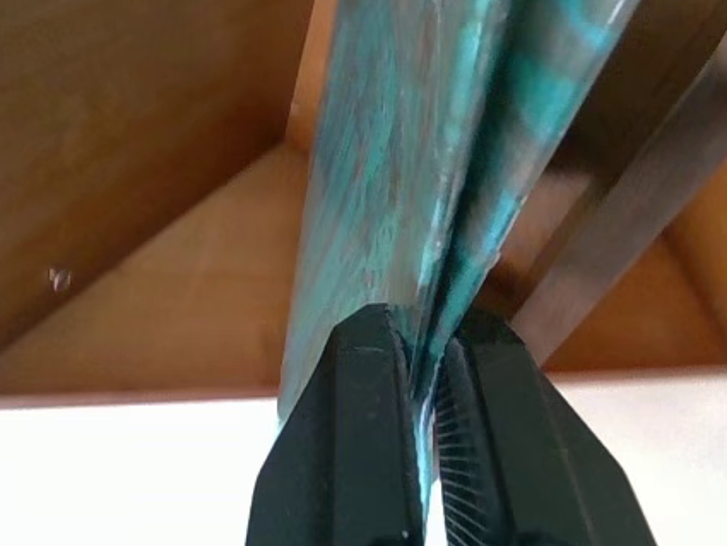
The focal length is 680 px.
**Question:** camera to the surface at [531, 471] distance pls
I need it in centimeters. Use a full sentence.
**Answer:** The depth of the surface at [531, 471] is 6.7 centimeters.

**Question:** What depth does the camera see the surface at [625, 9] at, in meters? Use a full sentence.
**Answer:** The surface at [625, 9] appears at a camera distance of 0.062 meters.

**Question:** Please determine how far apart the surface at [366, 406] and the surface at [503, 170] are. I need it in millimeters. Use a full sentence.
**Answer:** Taking depth into account, the surface at [366, 406] and the surface at [503, 170] are 29 millimeters apart.

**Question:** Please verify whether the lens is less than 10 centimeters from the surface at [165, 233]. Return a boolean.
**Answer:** False

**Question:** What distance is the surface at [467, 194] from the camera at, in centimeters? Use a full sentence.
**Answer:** Looking through the camera, the surface at [467, 194] is about 7.6 centimeters away.

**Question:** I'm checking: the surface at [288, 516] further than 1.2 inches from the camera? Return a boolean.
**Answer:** True

